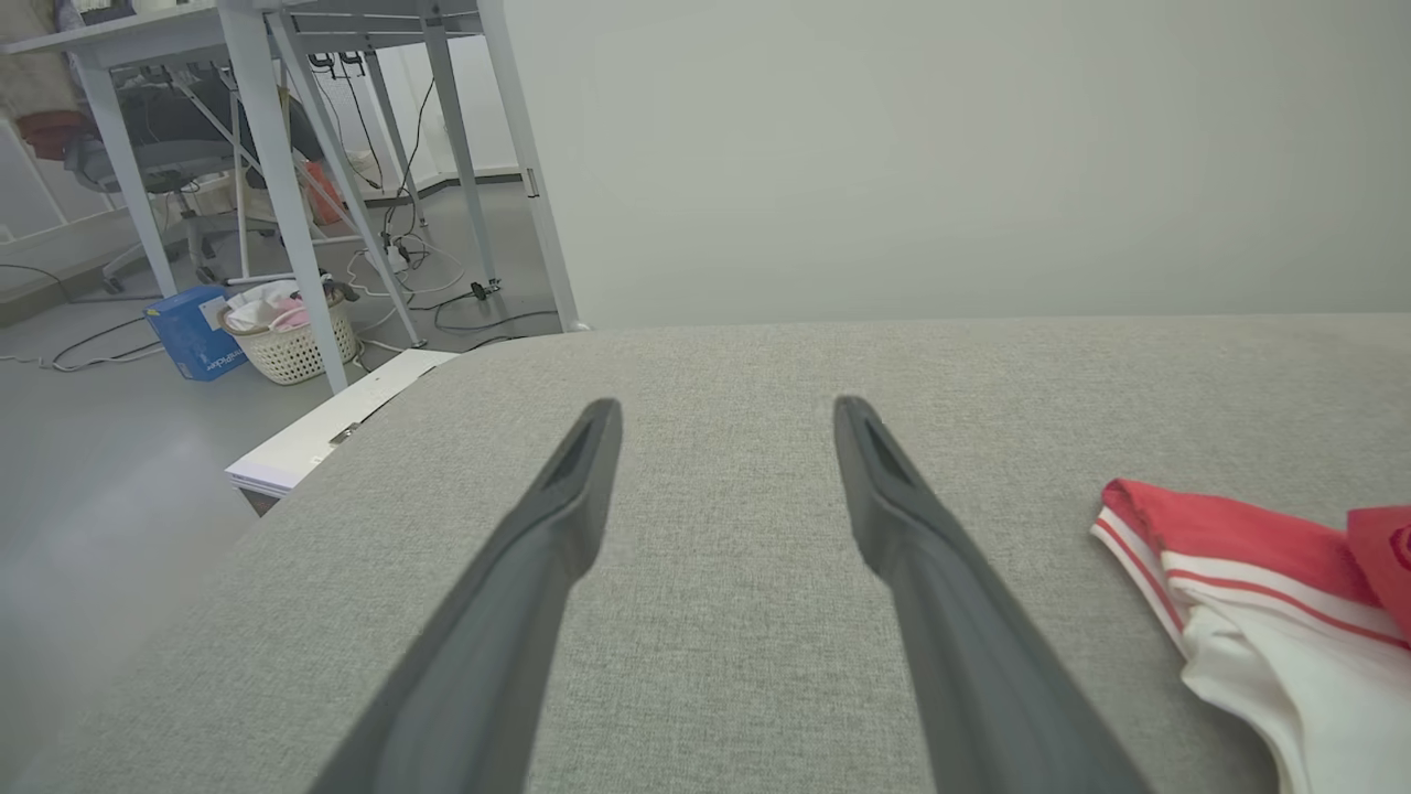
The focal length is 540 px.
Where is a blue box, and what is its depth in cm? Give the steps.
Position in the image: (203, 349)
Edges: (181, 292), (215, 377)
Size in pixels = √((215 − 181)² + (377 − 292)²) = 92 px
Real size ≈ 22.5 cm
Distance = focal length × real size / size in pixels = 540 × 22.5 / 92 = 132.1 cm
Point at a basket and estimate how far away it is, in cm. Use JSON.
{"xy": [281, 351], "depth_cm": 120.6}
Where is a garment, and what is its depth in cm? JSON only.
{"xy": [1247, 575], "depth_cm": 18.8}
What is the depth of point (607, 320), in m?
0.77
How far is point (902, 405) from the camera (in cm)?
32.8
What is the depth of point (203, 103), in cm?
181.4
